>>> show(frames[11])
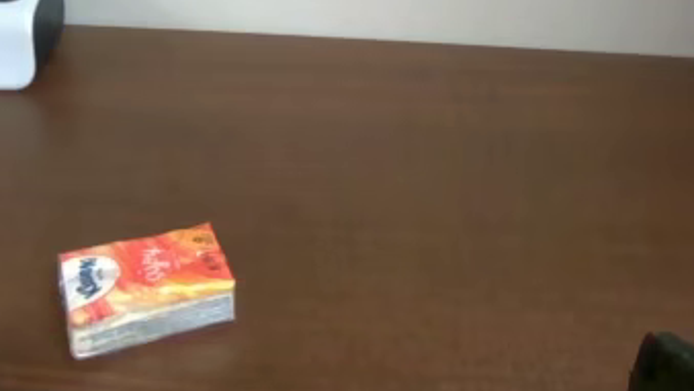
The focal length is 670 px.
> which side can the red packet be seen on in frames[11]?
Left
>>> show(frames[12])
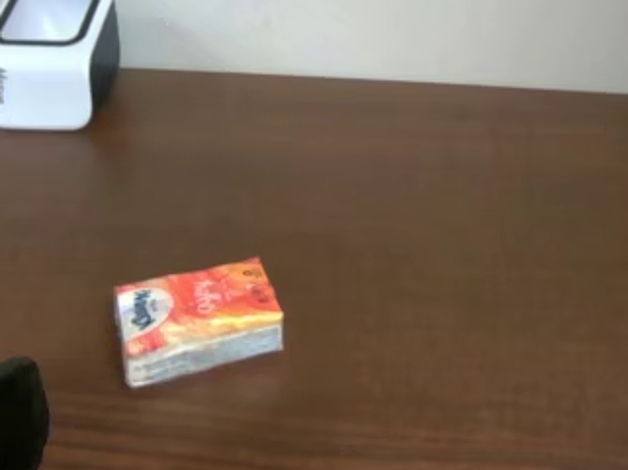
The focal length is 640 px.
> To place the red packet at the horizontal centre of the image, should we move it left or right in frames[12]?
Right
